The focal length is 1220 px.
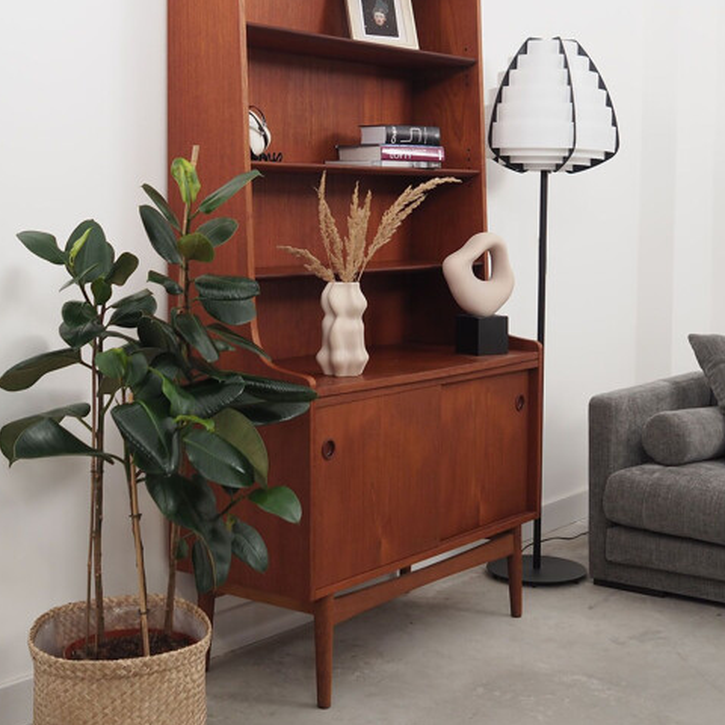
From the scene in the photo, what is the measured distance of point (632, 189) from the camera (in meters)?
5.51

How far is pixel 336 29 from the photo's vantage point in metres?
3.73

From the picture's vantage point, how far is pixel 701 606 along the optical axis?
4.04 meters

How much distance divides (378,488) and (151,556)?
655 mm

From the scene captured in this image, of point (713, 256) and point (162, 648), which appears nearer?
point (162, 648)

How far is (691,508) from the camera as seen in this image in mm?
3994

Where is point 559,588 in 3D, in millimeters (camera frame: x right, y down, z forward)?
(682, 779, 4272)

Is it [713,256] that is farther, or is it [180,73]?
[713,256]

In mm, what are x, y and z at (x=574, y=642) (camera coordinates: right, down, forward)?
(636, 838, 3714)

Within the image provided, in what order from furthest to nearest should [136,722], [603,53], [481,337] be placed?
[603,53], [481,337], [136,722]

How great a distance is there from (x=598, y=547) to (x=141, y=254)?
76.8 inches

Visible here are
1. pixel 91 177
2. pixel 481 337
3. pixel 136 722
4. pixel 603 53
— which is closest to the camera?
pixel 136 722

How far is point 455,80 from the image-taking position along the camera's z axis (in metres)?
3.98

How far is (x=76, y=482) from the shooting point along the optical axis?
317 cm

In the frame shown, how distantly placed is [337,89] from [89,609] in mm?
1797

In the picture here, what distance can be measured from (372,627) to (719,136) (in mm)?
3295

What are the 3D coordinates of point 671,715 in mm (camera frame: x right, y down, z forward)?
(783, 892, 3155)

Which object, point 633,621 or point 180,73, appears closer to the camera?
point 180,73

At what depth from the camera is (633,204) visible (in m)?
5.54

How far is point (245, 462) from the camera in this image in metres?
2.69

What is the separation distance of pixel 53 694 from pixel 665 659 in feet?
5.87

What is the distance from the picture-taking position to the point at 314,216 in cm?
374

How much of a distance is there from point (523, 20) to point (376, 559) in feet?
7.93
